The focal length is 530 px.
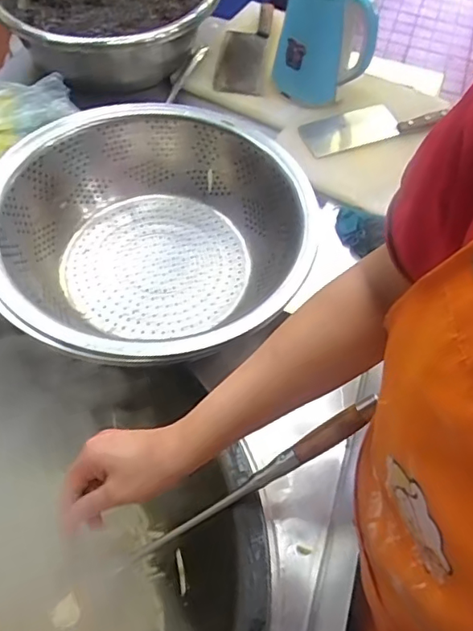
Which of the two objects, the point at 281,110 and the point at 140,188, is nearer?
the point at 140,188

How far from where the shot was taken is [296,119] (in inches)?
43.15

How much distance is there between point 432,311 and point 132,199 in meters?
0.683

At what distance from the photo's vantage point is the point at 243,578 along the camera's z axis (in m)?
0.652

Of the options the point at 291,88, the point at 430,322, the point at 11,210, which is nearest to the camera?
the point at 430,322

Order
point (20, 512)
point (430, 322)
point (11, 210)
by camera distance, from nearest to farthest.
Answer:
point (430, 322)
point (11, 210)
point (20, 512)

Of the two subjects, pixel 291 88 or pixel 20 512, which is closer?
pixel 20 512

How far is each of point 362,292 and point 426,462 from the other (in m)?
0.199

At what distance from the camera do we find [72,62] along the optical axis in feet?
3.314

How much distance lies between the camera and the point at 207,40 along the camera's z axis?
1.168 metres

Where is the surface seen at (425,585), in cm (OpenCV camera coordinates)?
(12.4, 17.7, 35.4)

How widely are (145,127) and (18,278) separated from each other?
329 mm

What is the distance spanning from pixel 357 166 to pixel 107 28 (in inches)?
23.34

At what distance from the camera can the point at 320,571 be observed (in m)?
0.700

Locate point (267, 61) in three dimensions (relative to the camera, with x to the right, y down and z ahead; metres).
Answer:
(0.069, -0.564, 1.173)

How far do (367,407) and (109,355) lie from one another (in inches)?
11.78

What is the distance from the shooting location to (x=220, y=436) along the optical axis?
480mm

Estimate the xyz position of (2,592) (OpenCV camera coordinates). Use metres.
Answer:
(-0.345, 0.408, 0.798)

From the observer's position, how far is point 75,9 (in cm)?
112.8

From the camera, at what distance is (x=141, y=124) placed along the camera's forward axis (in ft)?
2.790

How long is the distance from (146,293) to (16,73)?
2.478 feet

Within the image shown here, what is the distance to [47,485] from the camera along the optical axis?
2.729ft
